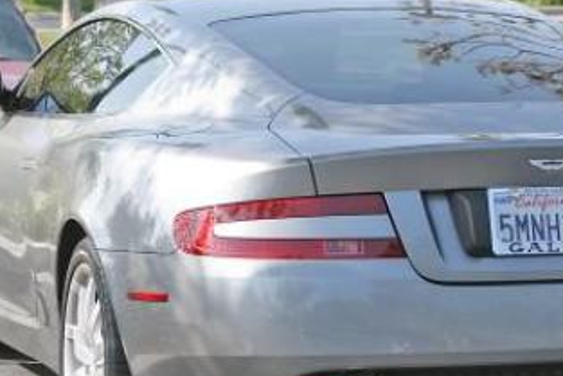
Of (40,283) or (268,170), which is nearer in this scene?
(268,170)

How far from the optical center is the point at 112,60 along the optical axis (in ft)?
26.3

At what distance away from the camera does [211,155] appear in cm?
655

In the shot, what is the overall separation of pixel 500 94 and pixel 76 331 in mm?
1529

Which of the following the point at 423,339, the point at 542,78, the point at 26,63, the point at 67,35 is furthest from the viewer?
the point at 26,63

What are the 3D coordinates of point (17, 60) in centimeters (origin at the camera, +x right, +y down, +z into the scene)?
(-168, -81, 1454)

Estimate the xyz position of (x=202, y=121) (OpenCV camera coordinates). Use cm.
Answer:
(-24, -20, 704)

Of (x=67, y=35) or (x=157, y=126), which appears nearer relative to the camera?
(x=157, y=126)

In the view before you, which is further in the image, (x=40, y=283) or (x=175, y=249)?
(x=40, y=283)

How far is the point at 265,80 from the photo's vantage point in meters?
7.11

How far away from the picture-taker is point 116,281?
6705 millimetres

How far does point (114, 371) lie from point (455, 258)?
112 centimetres

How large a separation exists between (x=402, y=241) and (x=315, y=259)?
0.79 ft

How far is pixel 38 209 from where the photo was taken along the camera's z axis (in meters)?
7.62

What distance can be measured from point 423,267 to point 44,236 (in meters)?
1.78

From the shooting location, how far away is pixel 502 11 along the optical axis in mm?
8014

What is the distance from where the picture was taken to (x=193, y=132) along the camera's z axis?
6891 millimetres

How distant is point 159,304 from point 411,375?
29.9 inches

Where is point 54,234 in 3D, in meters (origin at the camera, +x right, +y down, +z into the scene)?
(-0.73, 0.15, 7.40)

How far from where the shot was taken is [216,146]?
6616mm

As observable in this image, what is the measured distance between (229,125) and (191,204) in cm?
51

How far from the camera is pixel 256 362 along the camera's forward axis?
624cm

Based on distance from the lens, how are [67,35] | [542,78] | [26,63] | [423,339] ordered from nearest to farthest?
[423,339] → [542,78] → [67,35] → [26,63]
